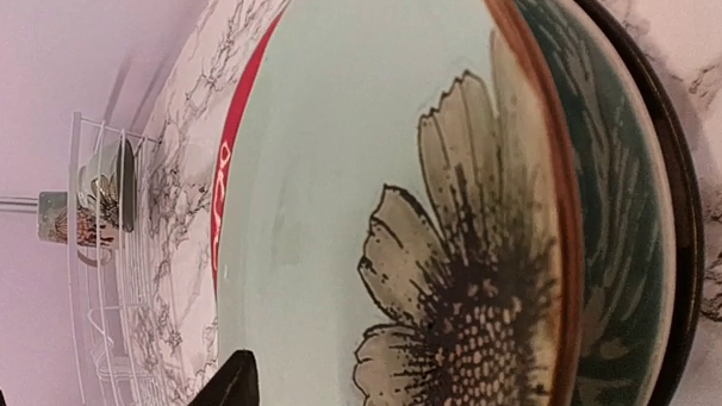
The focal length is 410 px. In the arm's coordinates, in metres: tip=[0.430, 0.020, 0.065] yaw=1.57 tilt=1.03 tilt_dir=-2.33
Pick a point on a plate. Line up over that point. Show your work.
Plate: at (630, 268)
Where the gripper would land: (475, 328)
Gap right in the picture ≈ 0.061 m
Gap up in the picture ≈ 0.024 m
Picture right, in the arm's axes = (cos(yaw), sin(yaw)) = (cos(1.57), sin(1.57)) = (0.001, 1.000)
Picture up, in the arm's axes = (-sin(yaw), cos(yaw)) = (-1.000, 0.001)
Move = gap right × picture right + gap up × picture up = 0.061 × (0.001, 1.000) + 0.024 × (-1.000, 0.001) = (-0.024, 0.061) m
New position = tip + move = (0.430, 0.020) + (-0.024, 0.061) = (0.406, 0.081) m
Distance to move = √((-0.024)² + 0.061²) = 0.066 m
Lined up to begin with (within 0.02 m)? 0.066 ≥ 0.02, so no
